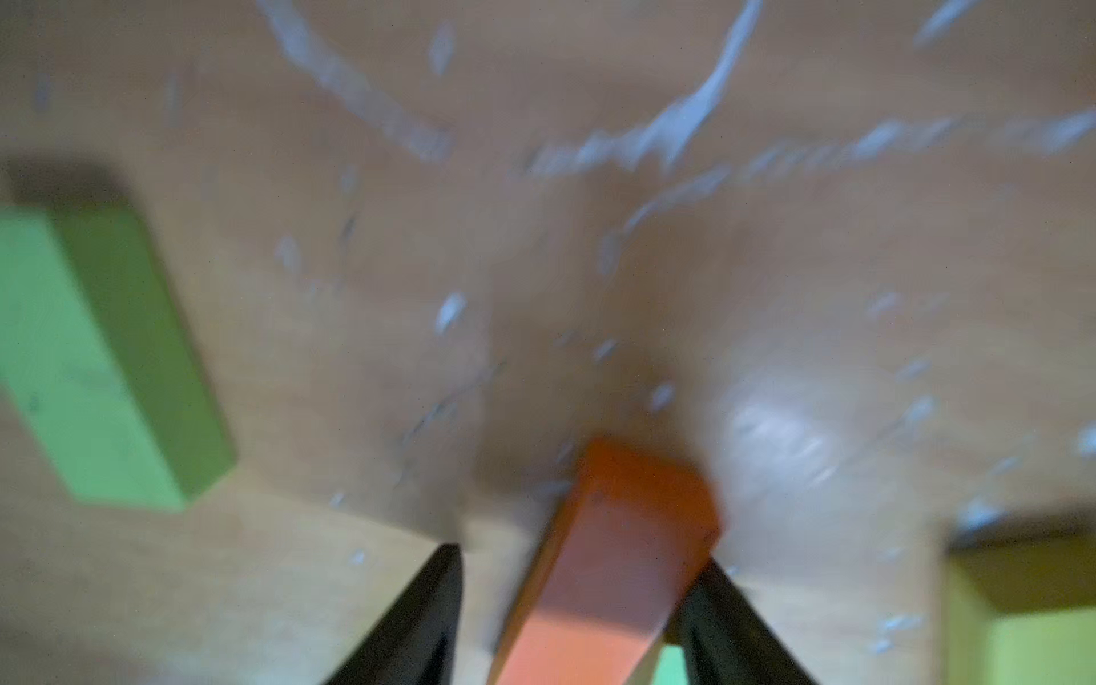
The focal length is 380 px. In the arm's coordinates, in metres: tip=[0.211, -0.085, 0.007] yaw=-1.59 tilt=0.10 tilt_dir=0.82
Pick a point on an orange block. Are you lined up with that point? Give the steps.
Orange block: at (617, 563)
Where the gripper would land: (560, 563)
Error right in the picture ~ 0.013 m
Error up in the picture ~ 0.014 m
Picture right, in the arm's axes = (cos(yaw), sin(yaw)) = (cos(-1.59), sin(-1.59)) = (-0.019, -1.000)
Picture up, in the arm's axes = (-sin(yaw), cos(yaw)) = (1.000, -0.019)
Move = error right * picture right + error up * picture up = 0.013 * (-0.019, -1.000) + 0.014 * (1.000, -0.019) = (0.014, -0.013) m
Target = tip + move = (0.211, -0.085) + (0.014, -0.013) = (0.225, -0.098) m
Length of the move = sqrt(0.014**2 + (-0.013)**2) = 0.019 m
Lined up (within 0.02 m)? 0.019 < 0.02, so yes
